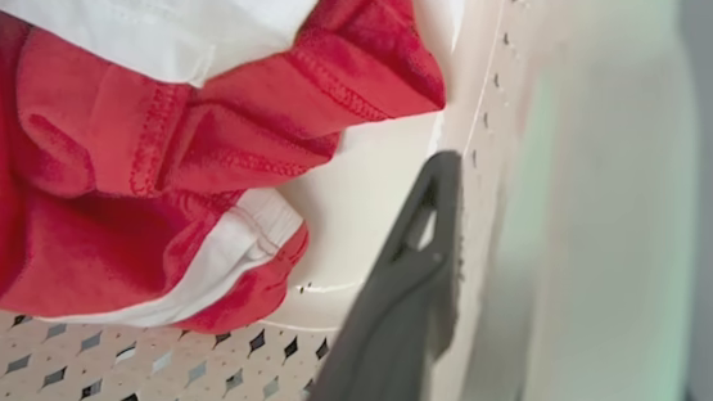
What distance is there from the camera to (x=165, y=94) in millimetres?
184

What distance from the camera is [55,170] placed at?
7.89 inches

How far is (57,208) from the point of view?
7.90 inches

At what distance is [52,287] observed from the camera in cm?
20.1

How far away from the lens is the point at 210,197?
21.0 cm

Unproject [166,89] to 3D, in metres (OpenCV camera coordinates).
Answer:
(-0.051, -0.031, 0.183)

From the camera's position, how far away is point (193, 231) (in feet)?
0.69

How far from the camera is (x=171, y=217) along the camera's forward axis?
0.695 ft

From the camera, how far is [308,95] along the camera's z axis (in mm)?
198

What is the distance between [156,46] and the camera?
17.7 centimetres
